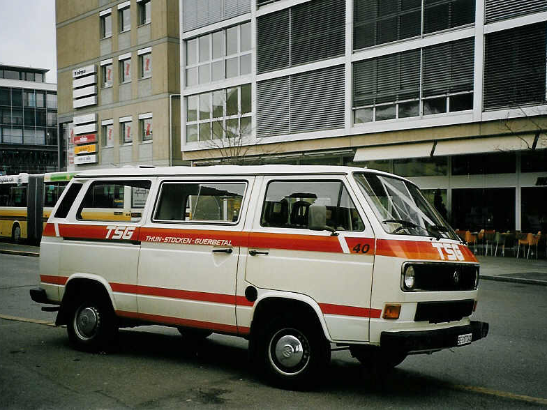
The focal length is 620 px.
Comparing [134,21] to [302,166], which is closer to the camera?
[302,166]

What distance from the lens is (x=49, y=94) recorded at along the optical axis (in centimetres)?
1315

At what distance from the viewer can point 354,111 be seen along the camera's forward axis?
80.4 feet

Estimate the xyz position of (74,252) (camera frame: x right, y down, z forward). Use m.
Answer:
(-2.35, 0.56, 7.44)

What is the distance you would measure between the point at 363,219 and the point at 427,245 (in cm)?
62

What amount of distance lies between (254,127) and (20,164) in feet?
47.9

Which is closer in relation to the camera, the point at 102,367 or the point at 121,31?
the point at 102,367

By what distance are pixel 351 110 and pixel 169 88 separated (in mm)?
12418

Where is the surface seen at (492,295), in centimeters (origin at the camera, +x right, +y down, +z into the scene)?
(450, 187, 1269)

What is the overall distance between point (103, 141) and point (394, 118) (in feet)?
67.8

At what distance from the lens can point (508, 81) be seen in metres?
20.0

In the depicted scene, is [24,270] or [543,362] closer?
[543,362]

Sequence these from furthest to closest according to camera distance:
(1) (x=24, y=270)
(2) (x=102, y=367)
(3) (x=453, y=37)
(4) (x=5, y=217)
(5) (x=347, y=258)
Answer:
(4) (x=5, y=217)
(3) (x=453, y=37)
(1) (x=24, y=270)
(2) (x=102, y=367)
(5) (x=347, y=258)

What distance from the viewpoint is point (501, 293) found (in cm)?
1307

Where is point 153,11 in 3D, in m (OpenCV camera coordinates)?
(-6.47, -10.42, 33.80)

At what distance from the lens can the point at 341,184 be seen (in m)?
5.91

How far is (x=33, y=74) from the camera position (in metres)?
8.32

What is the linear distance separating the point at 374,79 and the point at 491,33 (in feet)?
16.0

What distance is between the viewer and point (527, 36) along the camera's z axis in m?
19.5

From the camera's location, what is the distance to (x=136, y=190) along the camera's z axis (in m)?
7.30

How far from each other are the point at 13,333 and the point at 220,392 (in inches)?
154

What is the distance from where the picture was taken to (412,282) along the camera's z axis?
17.7 ft

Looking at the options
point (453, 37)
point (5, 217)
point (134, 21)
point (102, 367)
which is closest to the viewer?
point (102, 367)
